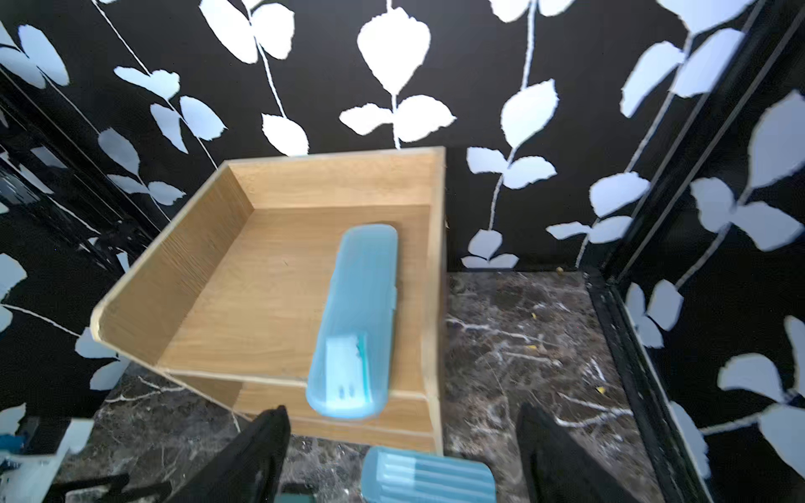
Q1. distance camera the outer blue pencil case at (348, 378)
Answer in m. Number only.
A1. 0.25

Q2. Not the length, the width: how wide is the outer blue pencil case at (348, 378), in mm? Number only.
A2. 74

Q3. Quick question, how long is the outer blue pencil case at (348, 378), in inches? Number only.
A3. 8

